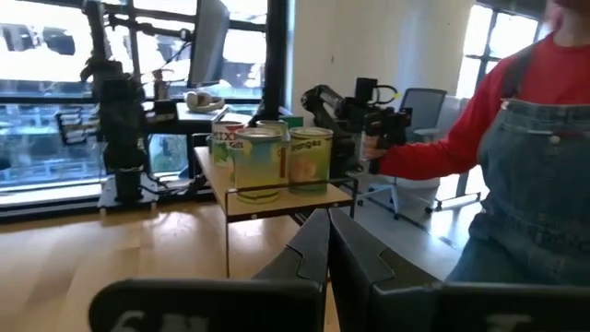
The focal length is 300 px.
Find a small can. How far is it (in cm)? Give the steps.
Location: (224, 128)
Endpoints: (226, 166), (228, 121)
Span in the image = √((228 − 226)² + (166 − 121)²) = 45 px
Real span ≈ 9.1 cm
Depth = focal length × real span ÷ span in the image = 300 × 9.1 ÷ 45 = 60.7 cm
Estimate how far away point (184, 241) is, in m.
0.598
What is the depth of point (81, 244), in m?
0.564
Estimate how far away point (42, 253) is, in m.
0.533
